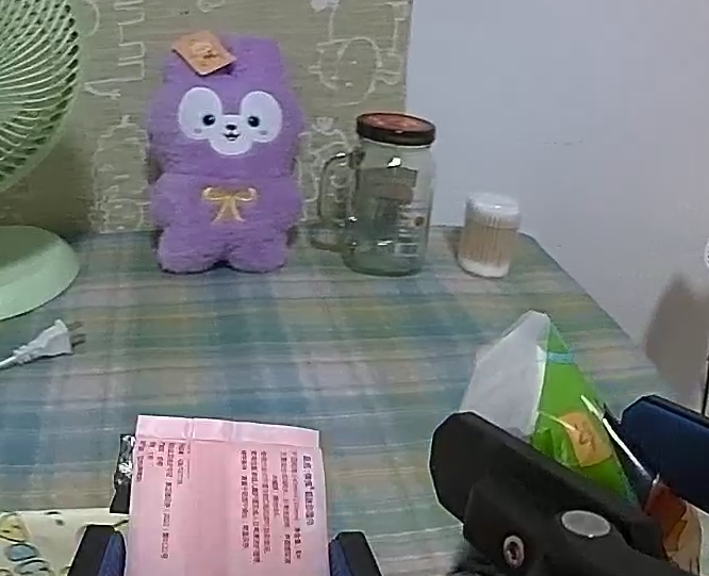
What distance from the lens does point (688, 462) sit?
0.128 m

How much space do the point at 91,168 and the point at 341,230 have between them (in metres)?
0.264

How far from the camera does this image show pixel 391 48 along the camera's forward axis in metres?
0.642

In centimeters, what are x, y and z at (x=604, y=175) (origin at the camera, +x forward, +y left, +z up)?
(77.2, -31.5, 14.5)

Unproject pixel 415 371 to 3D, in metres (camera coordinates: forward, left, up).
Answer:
(0.482, -0.046, -0.060)

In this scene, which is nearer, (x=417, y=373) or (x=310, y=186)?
(x=417, y=373)

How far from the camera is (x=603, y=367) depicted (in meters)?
0.521

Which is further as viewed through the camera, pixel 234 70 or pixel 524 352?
pixel 234 70

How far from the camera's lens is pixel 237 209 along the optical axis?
1.839 ft

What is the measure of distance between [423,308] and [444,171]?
21.1 centimetres

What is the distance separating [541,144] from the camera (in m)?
0.733

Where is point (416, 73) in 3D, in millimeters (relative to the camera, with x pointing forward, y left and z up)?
(660, -71, 223)

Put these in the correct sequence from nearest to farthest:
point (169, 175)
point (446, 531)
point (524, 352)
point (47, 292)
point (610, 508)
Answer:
point (610, 508) → point (524, 352) → point (446, 531) → point (47, 292) → point (169, 175)

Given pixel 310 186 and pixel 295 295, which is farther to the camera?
pixel 310 186

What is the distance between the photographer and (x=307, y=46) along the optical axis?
0.620 meters

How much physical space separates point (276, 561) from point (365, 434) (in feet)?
0.994

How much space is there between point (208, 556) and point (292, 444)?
0.031 metres

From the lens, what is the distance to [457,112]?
0.691 m

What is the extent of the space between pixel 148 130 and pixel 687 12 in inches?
25.87

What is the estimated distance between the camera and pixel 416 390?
461 mm

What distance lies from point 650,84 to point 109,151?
63.5cm

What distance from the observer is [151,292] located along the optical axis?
21.44 inches

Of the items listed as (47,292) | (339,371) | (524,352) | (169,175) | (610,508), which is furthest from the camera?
(169,175)
